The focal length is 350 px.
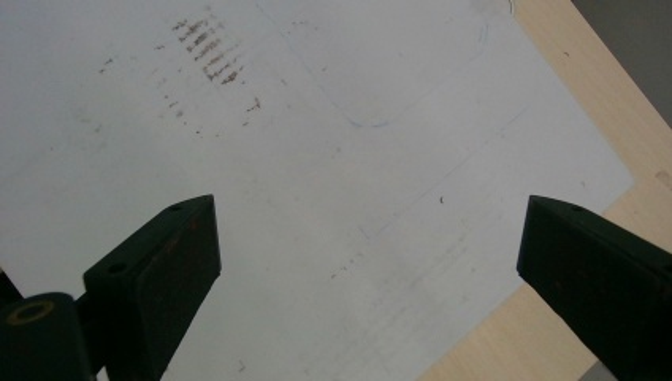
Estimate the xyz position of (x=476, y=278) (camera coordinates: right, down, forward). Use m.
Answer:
(0.129, 0.081, 0.315)

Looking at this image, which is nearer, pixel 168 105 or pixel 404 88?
pixel 168 105

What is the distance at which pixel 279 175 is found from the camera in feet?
1.01

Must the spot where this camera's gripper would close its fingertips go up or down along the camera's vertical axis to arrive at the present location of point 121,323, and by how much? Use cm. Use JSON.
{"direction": "down", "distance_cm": 1.8}

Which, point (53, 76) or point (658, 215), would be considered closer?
point (53, 76)

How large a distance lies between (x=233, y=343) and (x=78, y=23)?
311 millimetres

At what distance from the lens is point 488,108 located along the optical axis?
334 millimetres

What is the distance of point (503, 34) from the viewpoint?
13.59 inches

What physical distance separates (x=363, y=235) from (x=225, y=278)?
0.12m

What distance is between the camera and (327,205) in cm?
30.8

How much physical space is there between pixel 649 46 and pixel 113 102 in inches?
22.50

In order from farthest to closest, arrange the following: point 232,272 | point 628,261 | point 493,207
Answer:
point 493,207 → point 232,272 → point 628,261

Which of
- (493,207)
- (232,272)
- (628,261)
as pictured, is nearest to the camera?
(628,261)

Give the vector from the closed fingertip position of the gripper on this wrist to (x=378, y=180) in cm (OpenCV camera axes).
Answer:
(3.0, -1.5, 20.3)

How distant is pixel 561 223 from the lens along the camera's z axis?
8.1cm

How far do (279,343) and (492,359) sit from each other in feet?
0.65

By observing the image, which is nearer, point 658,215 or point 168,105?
point 168,105

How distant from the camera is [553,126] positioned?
0.34 m

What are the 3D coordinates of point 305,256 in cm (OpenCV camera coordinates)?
(-2.6, 5.8, 30.2)

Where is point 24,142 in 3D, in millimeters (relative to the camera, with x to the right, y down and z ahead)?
(-261, -40, 288)

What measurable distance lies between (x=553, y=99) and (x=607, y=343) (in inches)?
13.42

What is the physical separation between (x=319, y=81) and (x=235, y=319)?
8.77 inches

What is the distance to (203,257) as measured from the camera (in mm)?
87

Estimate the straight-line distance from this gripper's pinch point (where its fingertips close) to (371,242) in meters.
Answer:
0.20

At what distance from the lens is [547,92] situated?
1.128 feet

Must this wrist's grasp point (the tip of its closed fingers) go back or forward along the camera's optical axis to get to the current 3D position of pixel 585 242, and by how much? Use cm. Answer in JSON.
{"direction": "back", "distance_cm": 3.8}

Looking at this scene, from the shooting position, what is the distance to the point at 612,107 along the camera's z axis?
372mm
